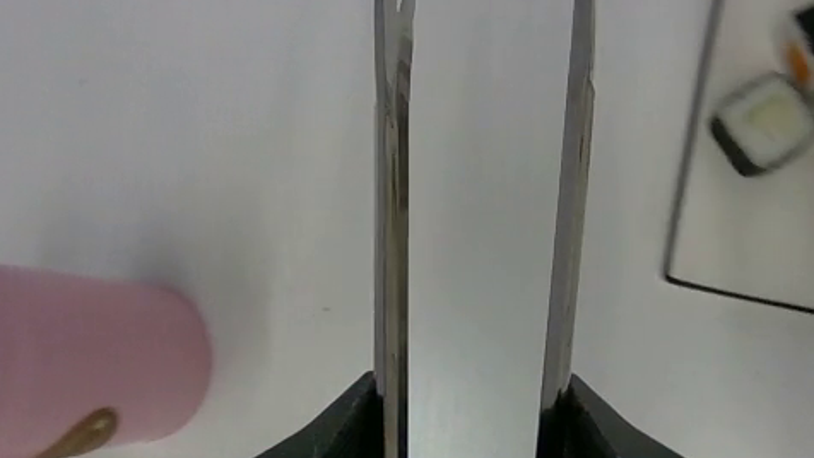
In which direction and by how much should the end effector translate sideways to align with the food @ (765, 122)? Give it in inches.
right by 6.2
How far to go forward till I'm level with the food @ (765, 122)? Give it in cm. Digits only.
21.8
